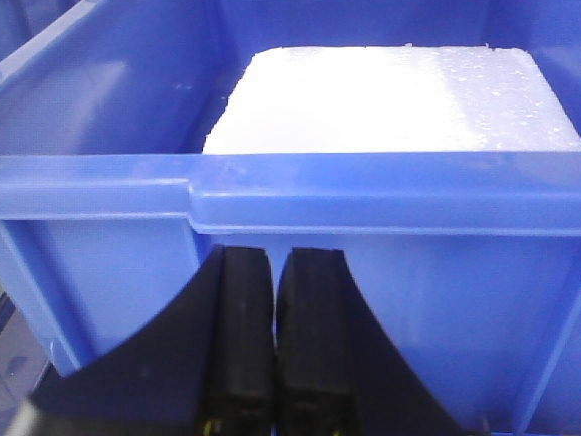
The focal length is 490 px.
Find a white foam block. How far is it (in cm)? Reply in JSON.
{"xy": [394, 99], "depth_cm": 37.6}
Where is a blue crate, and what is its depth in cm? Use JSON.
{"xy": [354, 254], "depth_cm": 16.0}
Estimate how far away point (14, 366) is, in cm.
26.9
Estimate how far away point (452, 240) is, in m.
0.162
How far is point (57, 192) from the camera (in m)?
0.159
